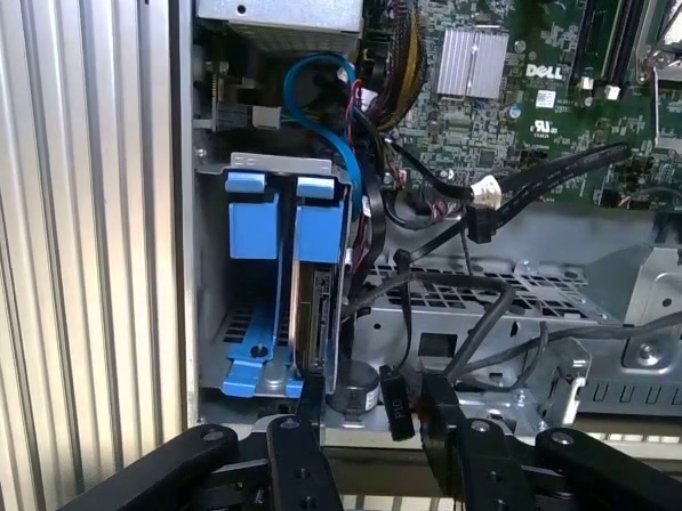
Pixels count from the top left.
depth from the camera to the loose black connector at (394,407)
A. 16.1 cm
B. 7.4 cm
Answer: A.
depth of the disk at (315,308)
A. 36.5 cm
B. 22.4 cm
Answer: B.
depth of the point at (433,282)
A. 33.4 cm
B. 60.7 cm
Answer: A.
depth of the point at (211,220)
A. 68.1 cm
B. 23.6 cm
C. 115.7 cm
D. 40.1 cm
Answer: B.
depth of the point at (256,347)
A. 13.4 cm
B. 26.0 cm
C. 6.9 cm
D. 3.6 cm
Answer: B.
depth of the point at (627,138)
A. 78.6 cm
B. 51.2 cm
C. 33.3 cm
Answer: C.
